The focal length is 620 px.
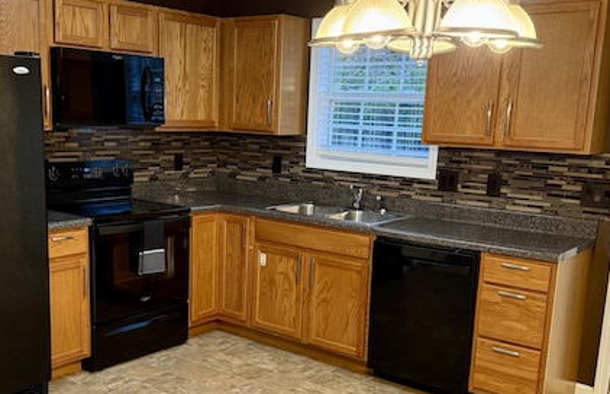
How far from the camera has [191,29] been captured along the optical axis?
4197 mm

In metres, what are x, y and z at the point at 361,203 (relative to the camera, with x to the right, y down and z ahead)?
(0.38, 0.04, 4.17)

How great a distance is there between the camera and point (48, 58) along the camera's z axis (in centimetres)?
342

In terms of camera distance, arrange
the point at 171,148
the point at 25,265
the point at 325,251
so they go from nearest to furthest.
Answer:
1. the point at 25,265
2. the point at 325,251
3. the point at 171,148

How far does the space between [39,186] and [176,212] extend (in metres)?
0.95

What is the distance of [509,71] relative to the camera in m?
3.29

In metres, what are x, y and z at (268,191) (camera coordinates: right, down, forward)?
(-0.27, -0.04, 4.64)

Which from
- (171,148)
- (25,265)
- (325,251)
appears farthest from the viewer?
(171,148)

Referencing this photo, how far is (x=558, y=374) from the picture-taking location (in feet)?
10.6

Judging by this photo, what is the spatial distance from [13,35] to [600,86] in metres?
3.04

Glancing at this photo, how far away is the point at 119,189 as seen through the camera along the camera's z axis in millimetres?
4119

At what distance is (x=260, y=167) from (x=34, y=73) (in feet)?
6.71

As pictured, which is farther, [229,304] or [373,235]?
[229,304]

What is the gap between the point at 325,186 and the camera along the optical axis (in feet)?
14.3

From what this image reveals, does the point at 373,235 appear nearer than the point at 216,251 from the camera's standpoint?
Yes

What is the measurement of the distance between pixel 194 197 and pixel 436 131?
70.3 inches

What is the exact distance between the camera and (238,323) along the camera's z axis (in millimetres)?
4177

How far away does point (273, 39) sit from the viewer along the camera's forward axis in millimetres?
4171

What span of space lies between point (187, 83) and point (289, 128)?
756 mm

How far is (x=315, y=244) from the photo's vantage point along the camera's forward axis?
3717mm

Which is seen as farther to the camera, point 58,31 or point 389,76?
point 389,76

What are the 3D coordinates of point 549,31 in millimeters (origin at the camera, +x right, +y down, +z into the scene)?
(1238, -840, 3164)

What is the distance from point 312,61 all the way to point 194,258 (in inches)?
62.3
